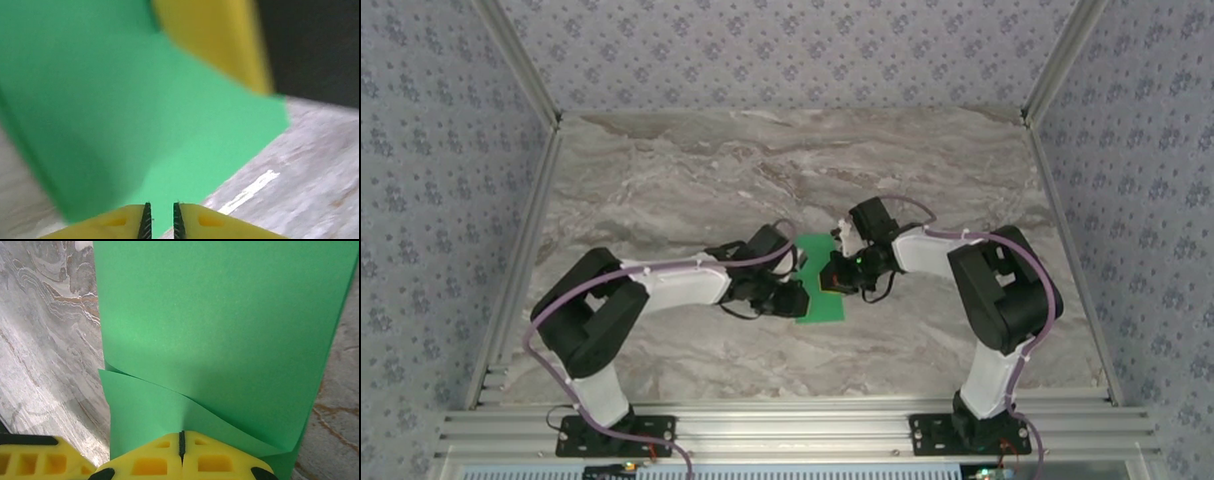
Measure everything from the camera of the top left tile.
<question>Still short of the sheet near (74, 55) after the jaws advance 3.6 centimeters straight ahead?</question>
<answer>No</answer>
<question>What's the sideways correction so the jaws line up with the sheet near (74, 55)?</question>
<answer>Left 1.0 inches</answer>
